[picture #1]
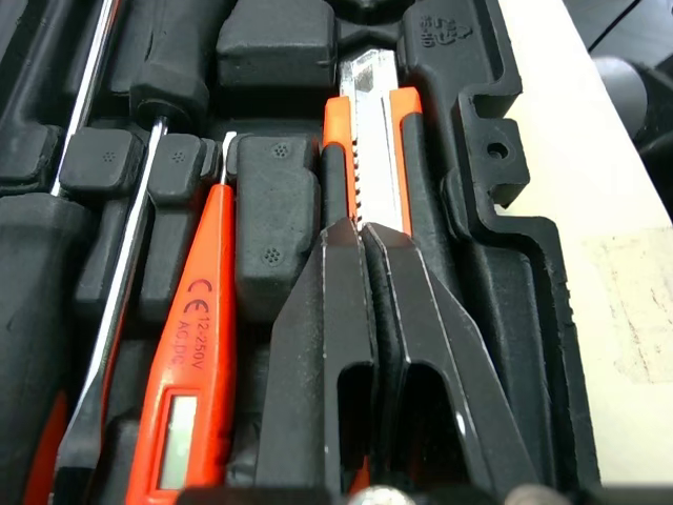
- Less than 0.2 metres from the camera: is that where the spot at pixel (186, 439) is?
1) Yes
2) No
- 1) Yes
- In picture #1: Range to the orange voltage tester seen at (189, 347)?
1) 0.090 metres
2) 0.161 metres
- 1) 0.090 metres
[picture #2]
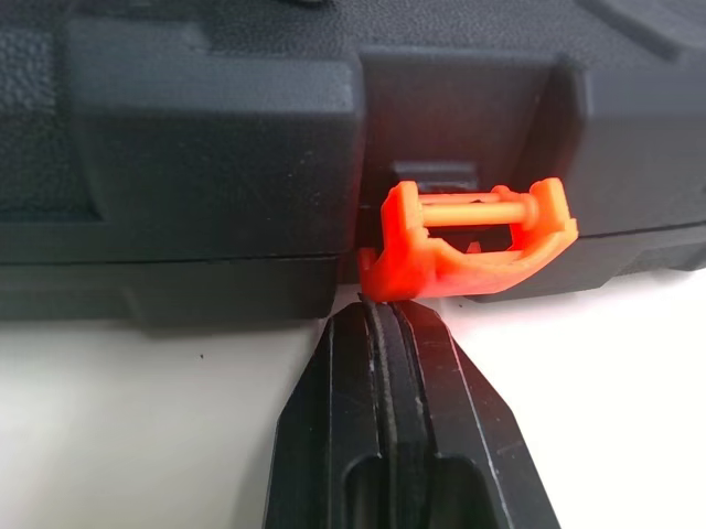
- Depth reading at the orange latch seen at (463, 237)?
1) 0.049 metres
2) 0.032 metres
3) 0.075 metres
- 3) 0.075 metres
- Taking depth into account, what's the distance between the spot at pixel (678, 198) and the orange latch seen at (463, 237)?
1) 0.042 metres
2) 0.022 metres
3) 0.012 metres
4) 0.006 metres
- 1) 0.042 metres
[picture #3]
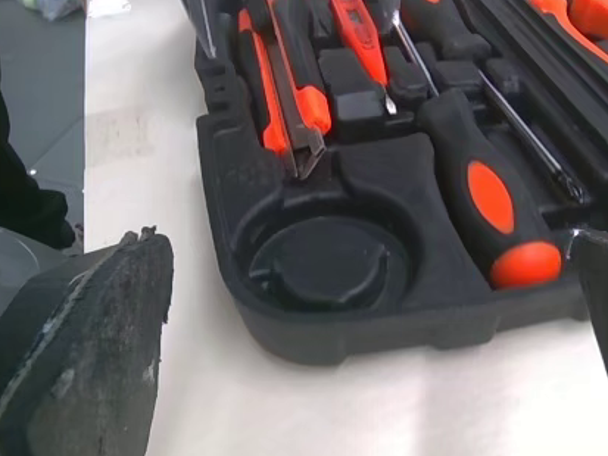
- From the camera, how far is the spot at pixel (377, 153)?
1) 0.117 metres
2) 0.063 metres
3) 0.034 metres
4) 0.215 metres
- 4) 0.215 metres
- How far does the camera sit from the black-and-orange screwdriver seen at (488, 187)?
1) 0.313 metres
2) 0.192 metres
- 2) 0.192 metres
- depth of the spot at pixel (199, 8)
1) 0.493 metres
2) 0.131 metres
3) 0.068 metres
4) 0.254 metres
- 4) 0.254 metres
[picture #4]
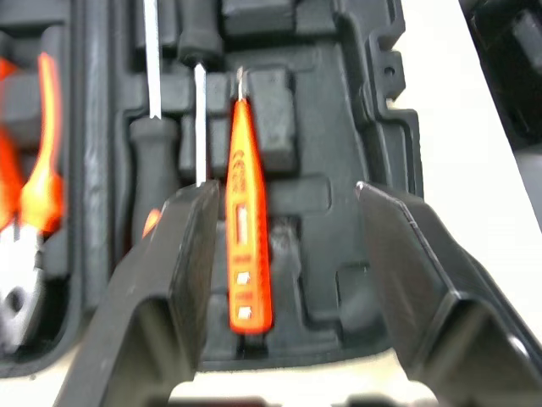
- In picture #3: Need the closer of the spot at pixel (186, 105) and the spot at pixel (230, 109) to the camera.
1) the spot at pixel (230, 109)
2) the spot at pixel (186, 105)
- 1) the spot at pixel (230, 109)
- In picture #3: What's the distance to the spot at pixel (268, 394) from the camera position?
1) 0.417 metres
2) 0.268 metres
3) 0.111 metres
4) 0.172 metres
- 4) 0.172 metres
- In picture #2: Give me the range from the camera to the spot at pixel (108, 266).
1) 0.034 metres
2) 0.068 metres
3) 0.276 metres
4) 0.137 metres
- 2) 0.068 metres
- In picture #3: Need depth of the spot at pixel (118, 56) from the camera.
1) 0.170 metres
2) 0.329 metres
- 2) 0.329 metres
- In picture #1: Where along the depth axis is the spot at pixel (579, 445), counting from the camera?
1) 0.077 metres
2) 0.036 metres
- 1) 0.077 metres
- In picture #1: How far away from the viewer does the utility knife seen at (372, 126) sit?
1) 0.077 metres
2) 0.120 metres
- 2) 0.120 metres
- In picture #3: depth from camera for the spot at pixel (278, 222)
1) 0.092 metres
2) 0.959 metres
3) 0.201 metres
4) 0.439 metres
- 3) 0.201 metres
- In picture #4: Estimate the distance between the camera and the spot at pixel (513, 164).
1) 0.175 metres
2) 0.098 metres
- 1) 0.175 metres
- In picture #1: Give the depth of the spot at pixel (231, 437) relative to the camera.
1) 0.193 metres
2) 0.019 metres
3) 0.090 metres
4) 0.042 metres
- 3) 0.090 metres
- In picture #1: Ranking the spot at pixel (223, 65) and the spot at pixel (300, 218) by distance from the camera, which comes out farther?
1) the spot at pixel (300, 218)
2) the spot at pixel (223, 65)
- 2) the spot at pixel (223, 65)
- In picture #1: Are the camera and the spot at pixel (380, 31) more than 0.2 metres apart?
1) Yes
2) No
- 2) No
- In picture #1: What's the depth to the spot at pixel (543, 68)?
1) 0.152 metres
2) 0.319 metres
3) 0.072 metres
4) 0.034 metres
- 1) 0.152 metres
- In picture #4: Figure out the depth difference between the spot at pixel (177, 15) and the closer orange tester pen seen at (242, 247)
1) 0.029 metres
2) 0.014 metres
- 1) 0.029 metres
